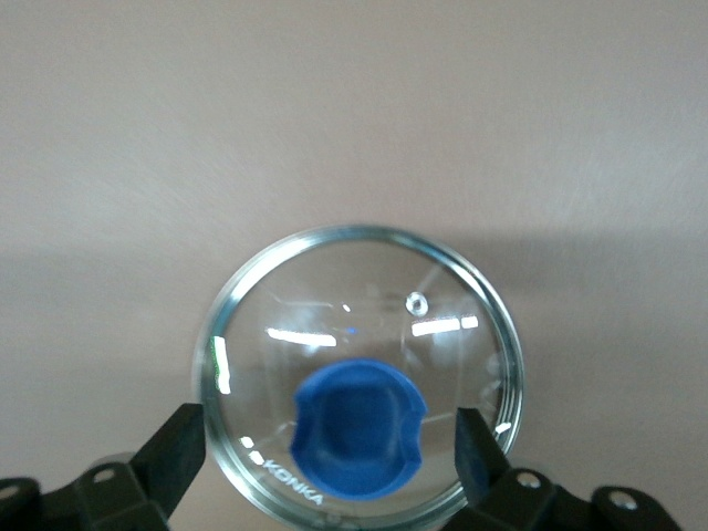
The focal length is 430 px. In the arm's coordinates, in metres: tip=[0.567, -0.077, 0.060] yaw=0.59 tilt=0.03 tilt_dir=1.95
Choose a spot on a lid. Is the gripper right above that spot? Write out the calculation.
Lid: pixel (345, 343)
Where the gripper would land: (331, 423)
Error right in the image ≈ 0.005 m
Error up in the image ≈ 0.018 m
Image right, in the arm's axes = (cos(yaw), sin(yaw)) = (cos(0.59), sin(0.59)) = (0.831, 0.556)
Image up, in the arm's axes = (-sin(yaw), cos(yaw)) = (-0.556, 0.831)
Move = error right × image right + error up × image up = 0.005 × (0.831, 0.556) + 0.018 × (-0.556, 0.831) = (-0.006, 0.018) m
Goal = tip + move = (0.567, -0.077) + (-0.006, 0.018) = (0.561, -0.059) m
Length of the move = √((-0.006)² + 0.018²) = 0.019 m
Lined up (within 0.02 m)? 0.019 < 0.02, so yes
